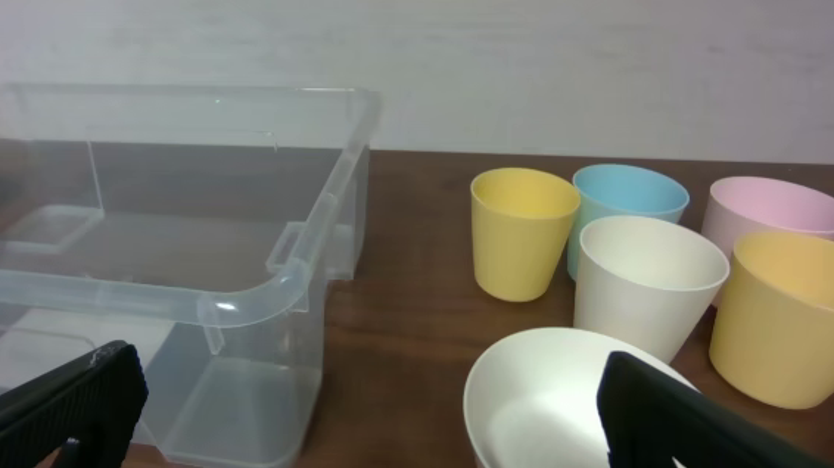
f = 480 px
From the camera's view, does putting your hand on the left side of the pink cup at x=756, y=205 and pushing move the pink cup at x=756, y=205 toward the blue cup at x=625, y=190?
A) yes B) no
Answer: B
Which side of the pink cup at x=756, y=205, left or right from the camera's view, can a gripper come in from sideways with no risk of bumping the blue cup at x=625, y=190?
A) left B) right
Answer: B
